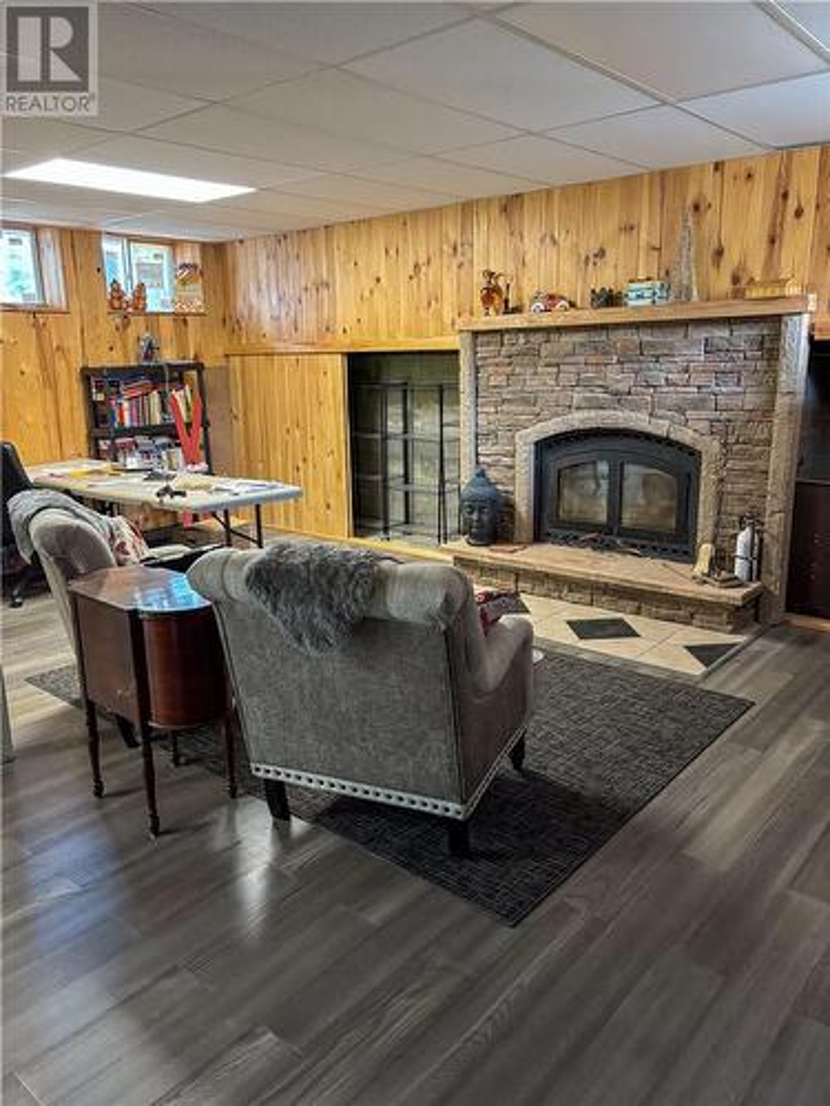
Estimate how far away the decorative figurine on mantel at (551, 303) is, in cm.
480.7
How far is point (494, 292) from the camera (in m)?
5.086
